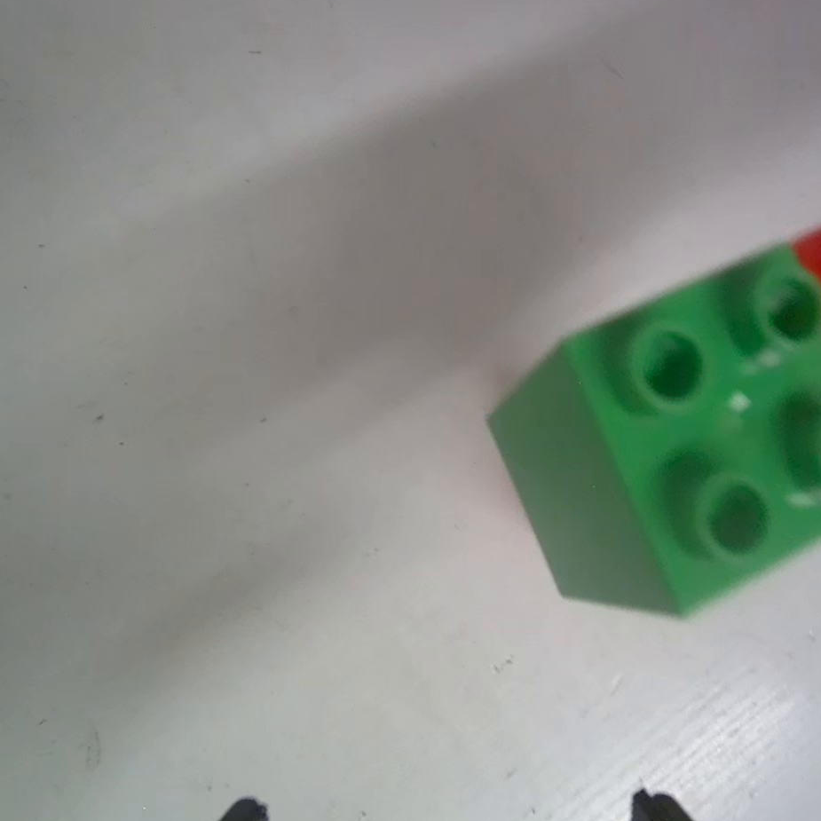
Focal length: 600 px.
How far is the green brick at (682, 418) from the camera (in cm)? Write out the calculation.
Real span ≈ 3.0 cm
Opposite edges: (635, 309), (751, 577)
Span in the image = sqrt((751 - 635)^2 + (577 - 309)^2) = 292 px
Distance from the camera = focal length * real span / span in the image = 600 * 3.0 / 292 = 6.2 cm
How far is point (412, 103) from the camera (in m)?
0.209
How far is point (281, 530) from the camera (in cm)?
18.6
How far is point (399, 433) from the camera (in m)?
0.196
